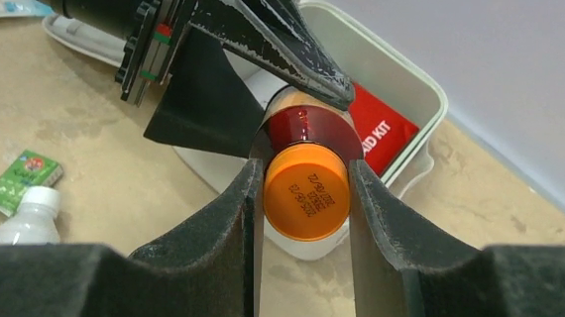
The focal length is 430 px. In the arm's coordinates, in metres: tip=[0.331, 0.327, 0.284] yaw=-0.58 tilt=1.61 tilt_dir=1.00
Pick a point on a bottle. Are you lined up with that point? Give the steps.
Bottle: pixel (308, 146)
Spot straight below the gripper: (307, 167)
Offset right in the picture ≈ -0.003 m
Offset up in the picture ≈ 0.001 m
Picture right, in the arm's axes = (cos(yaw), sin(yaw)) = (cos(-0.58), sin(-0.58)) = (0.836, -0.548)
Picture up, in the arm's axes = (-sin(yaw), cos(yaw)) = (0.548, 0.836)
Move = offset right * picture right + offset up * picture up = -0.003 * (0.836, -0.548) + 0.001 * (0.548, 0.836) = (-0.002, 0.002) m
Goal = tip + move = (0.331, 0.327) + (-0.002, 0.002) = (0.329, 0.329) m
Distance to move = sqrt((-0.002)^2 + 0.002^2) = 0.003 m
Lined up (within 0.02 m)? 0.003 < 0.02, so yes
